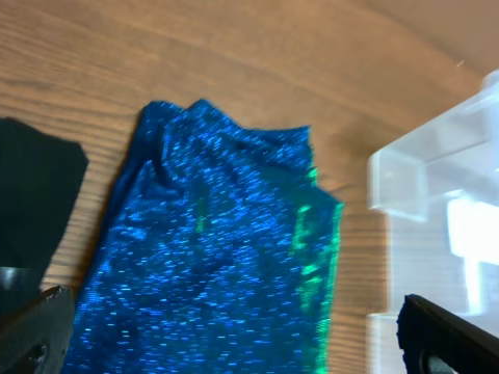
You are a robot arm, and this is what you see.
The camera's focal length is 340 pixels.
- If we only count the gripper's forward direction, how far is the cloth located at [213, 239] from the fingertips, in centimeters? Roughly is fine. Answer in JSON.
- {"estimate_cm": 13}
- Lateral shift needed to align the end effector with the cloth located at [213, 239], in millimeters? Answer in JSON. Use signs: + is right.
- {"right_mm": -15}
